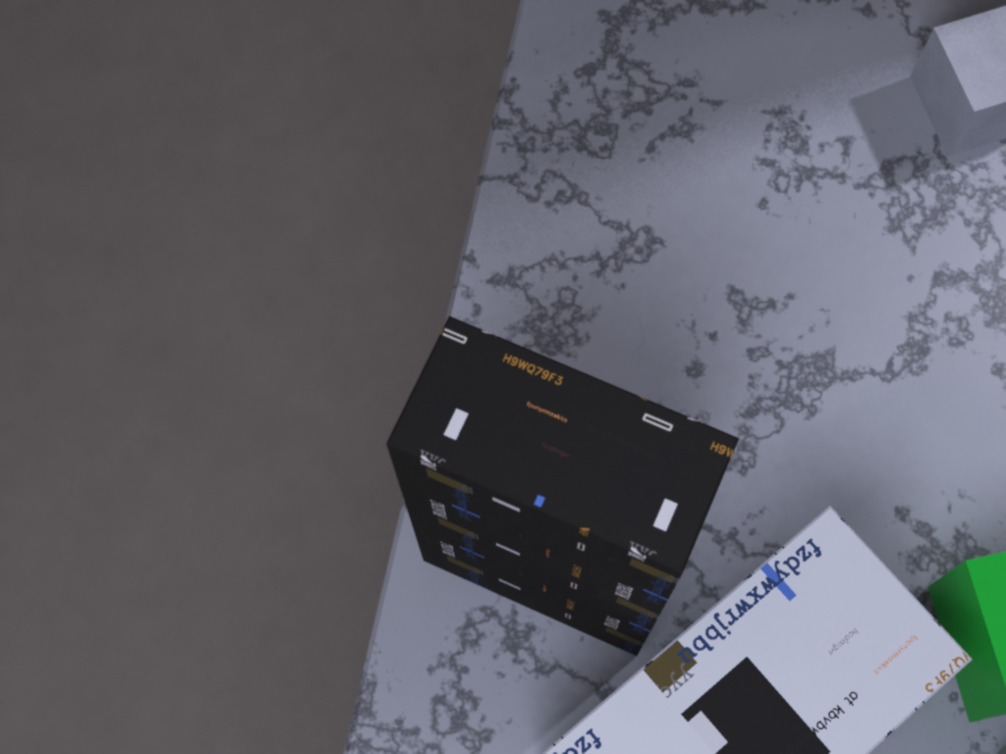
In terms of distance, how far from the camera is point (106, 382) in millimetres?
1315

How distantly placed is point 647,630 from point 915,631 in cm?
8.5

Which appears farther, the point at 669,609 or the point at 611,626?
the point at 669,609

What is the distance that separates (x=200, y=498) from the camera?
128.2 centimetres

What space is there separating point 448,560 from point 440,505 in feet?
0.291

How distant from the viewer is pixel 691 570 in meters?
0.561

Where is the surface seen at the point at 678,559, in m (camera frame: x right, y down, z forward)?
(0.046, 0.048, 0.396)

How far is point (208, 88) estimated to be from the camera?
1402 millimetres

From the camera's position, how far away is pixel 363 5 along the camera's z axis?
142.7 cm

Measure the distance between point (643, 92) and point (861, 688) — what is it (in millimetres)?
265

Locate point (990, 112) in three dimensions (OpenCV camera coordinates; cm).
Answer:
(18.7, -10.2, 58.2)

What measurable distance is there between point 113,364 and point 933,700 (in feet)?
3.042

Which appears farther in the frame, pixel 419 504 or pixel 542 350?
pixel 542 350

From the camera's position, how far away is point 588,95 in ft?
2.042

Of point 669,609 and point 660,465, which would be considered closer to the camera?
point 660,465

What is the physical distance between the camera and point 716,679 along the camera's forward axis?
0.479 meters

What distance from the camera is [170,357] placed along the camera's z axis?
1.321 meters

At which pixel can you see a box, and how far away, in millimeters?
(553, 483), 402 millimeters
